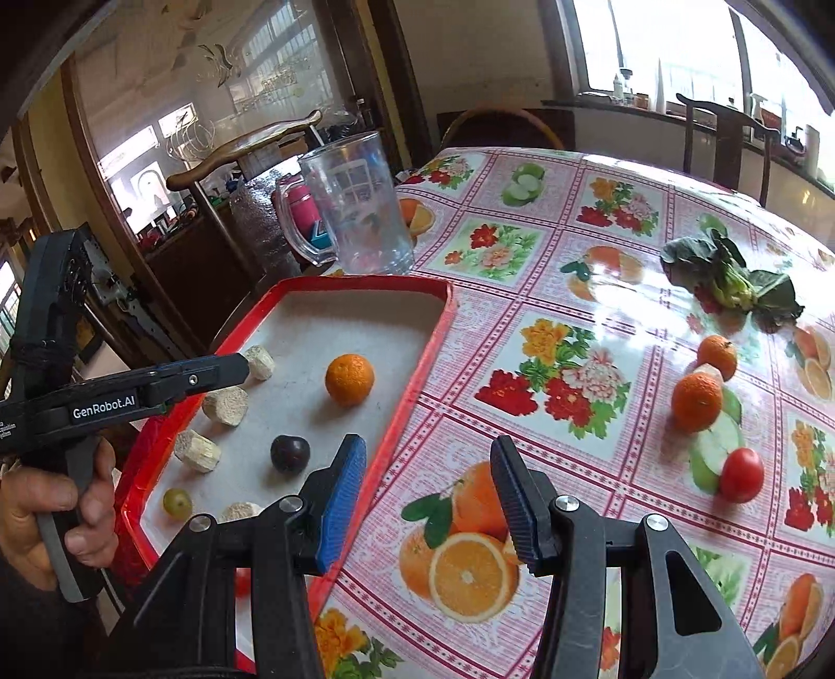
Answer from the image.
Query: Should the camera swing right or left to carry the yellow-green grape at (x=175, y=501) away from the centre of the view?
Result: right
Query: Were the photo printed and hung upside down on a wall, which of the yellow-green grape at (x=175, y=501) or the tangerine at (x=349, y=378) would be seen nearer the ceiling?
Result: the yellow-green grape
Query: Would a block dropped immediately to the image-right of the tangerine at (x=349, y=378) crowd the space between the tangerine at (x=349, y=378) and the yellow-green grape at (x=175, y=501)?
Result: no
